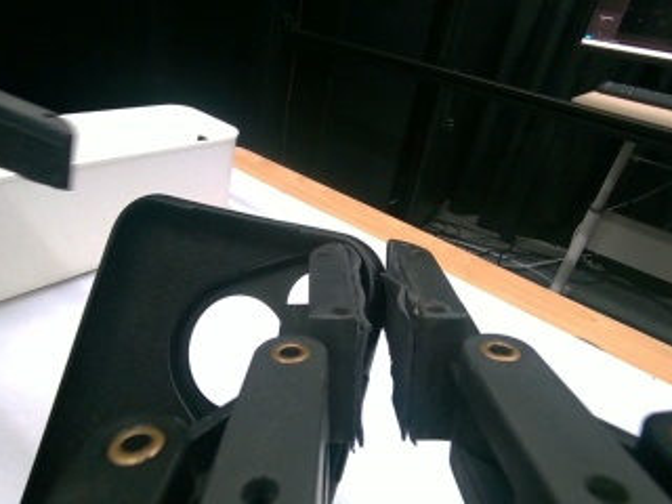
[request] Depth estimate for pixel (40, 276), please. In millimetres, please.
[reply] 317
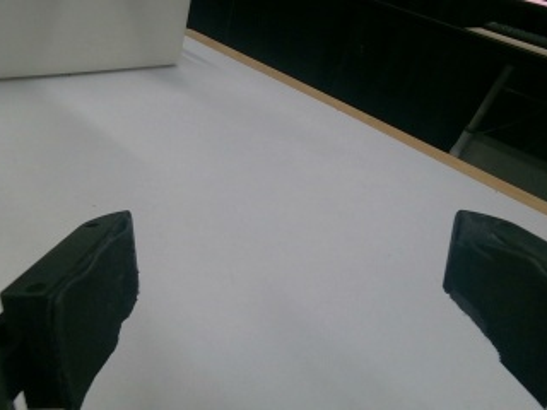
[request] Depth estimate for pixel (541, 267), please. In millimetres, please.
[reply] 69
